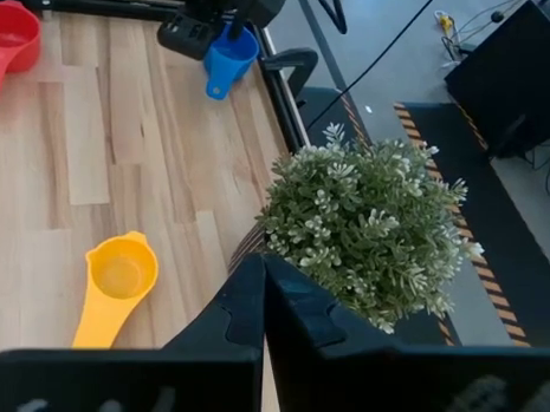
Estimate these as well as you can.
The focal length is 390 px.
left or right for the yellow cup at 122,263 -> left
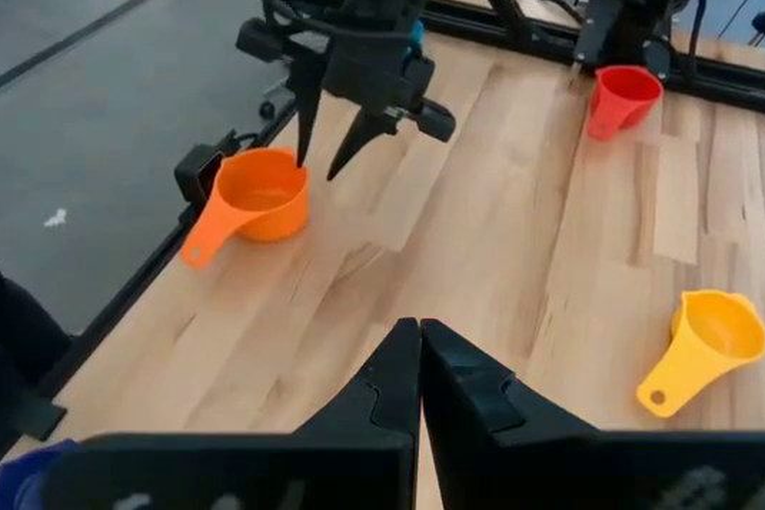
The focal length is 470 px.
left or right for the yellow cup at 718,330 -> right
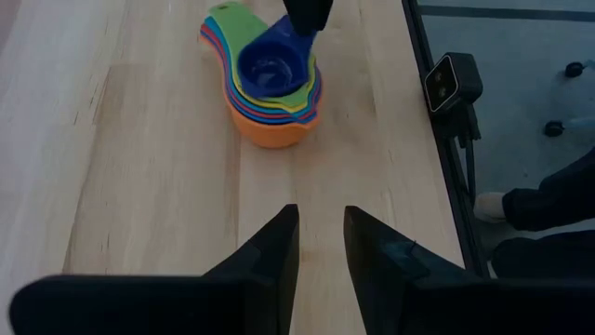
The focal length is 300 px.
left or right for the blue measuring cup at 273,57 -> left
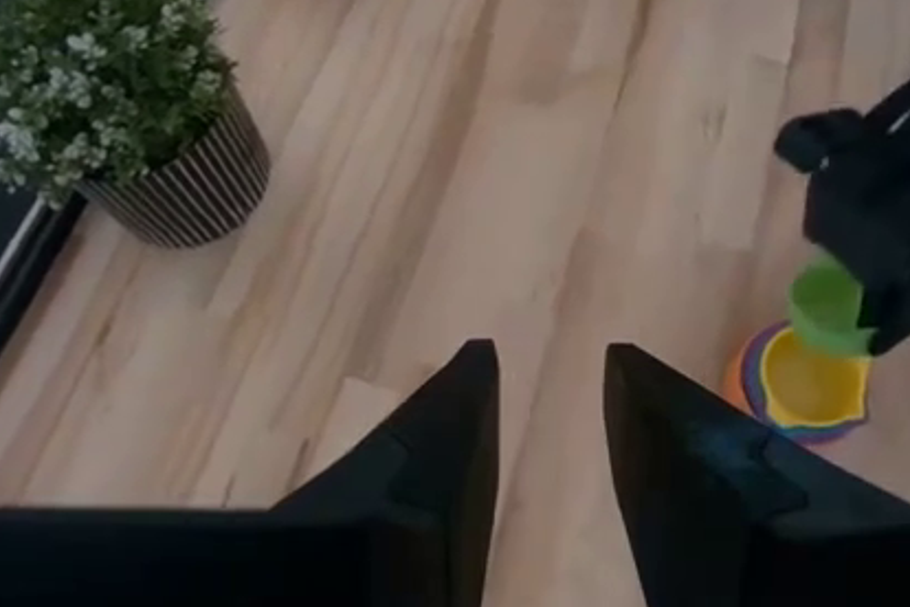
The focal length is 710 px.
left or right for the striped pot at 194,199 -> left
